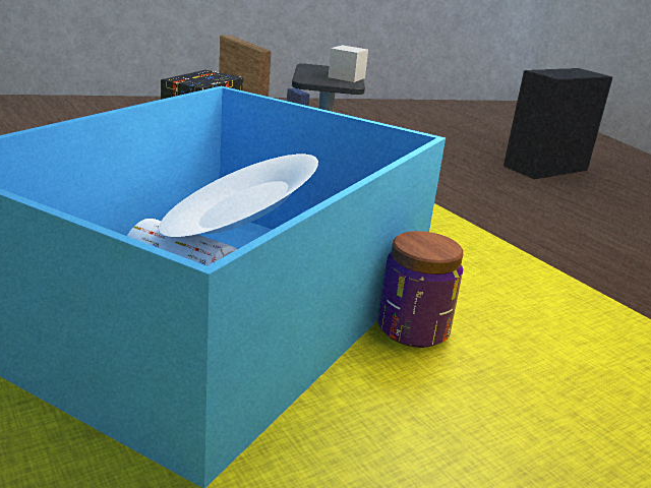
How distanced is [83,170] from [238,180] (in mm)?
166

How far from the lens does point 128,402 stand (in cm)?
47.8

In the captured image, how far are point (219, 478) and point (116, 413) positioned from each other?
89 mm

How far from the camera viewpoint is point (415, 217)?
0.705 meters

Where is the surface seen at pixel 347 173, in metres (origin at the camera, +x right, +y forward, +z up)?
(0.026, 0.785, 0.083)

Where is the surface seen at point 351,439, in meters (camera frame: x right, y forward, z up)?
(0.020, 0.527, -0.154)

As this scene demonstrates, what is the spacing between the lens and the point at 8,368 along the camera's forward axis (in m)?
0.546

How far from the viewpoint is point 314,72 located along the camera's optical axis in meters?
0.900

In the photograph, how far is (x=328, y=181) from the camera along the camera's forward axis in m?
0.802

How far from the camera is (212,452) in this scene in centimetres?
46.2

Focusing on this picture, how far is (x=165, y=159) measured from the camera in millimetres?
778

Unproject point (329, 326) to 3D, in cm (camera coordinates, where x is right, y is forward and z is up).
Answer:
(0.3, 58.3, -7.2)

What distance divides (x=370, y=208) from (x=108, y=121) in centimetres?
29.4

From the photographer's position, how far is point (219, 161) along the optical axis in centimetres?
87.2

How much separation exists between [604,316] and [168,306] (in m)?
0.523

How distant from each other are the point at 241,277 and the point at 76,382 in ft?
0.568

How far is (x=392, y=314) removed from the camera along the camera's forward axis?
0.647 meters

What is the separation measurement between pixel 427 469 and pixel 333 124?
1.354 ft
